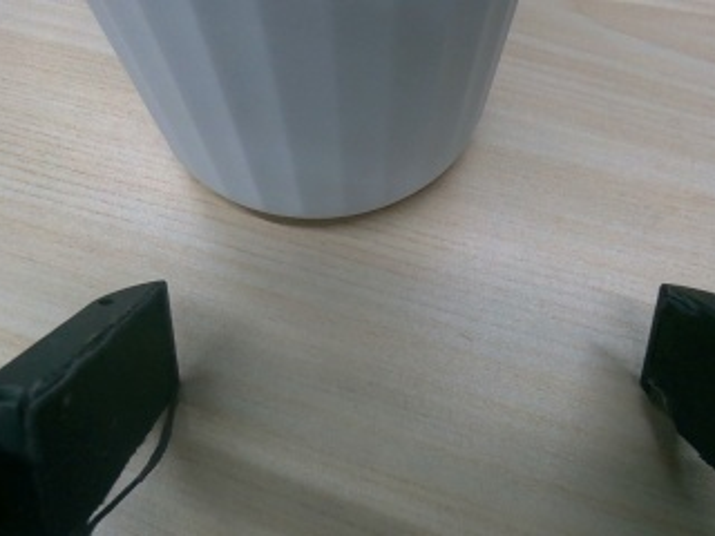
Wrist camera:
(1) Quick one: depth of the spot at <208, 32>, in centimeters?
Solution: 6.8 centimeters
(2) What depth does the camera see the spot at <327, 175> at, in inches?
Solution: 3.8 inches
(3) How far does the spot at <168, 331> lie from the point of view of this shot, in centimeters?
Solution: 8.0 centimeters
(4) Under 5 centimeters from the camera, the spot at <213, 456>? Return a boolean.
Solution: false
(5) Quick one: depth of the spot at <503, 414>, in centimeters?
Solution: 9.6 centimeters
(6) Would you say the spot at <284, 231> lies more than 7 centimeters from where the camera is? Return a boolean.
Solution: true
